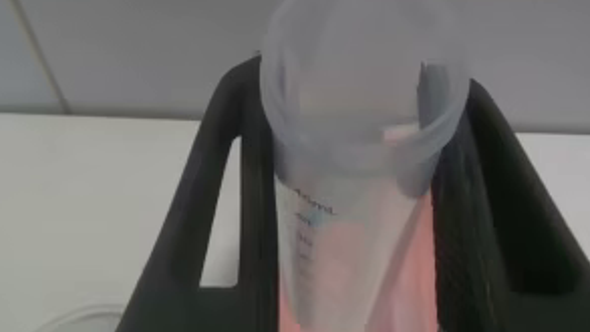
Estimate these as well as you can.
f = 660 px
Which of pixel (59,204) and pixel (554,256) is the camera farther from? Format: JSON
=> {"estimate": "pixel (59,204)"}
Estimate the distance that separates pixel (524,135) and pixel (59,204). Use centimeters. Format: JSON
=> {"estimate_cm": 30.4}
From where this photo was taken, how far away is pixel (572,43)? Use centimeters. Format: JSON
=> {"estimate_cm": 37.1}
